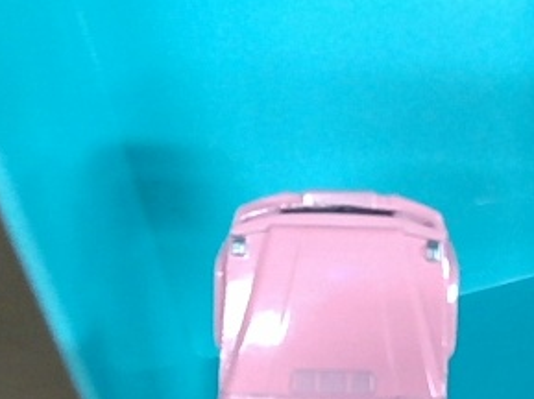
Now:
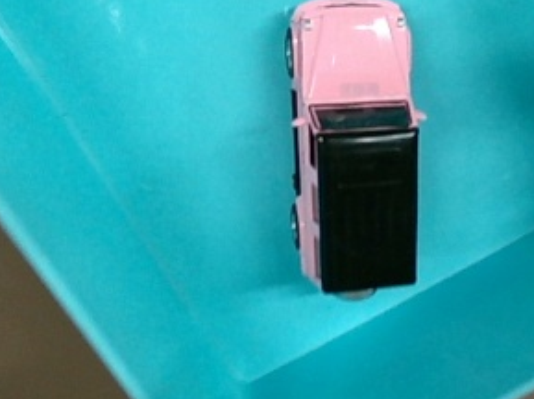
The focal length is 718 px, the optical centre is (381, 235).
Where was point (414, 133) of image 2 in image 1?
moved
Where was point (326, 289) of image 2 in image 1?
hidden
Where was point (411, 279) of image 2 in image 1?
hidden
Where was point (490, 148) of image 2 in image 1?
out of view
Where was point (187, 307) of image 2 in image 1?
[159, 254]
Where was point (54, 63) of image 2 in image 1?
out of view
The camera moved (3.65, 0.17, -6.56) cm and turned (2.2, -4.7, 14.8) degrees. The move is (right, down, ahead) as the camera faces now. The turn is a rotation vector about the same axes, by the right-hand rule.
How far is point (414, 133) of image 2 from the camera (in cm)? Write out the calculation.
Match in image 1: it moved, so can't triangulate
Estimated depth ≈ 28.7 cm
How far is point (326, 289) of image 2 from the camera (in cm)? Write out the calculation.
Match in image 1: hidden, so can't triangulate
Estimated depth ≈ 30.5 cm
